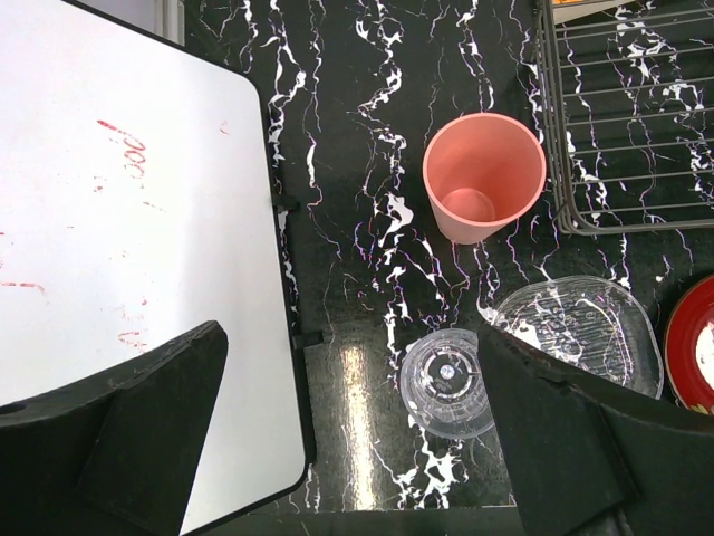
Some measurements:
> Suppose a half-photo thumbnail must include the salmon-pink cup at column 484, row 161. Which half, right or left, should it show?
Right.
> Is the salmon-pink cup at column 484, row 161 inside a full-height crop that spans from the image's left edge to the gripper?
No.
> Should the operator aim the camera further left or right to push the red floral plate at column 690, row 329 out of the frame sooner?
Left.
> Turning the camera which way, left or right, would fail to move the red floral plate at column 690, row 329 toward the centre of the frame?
Left.
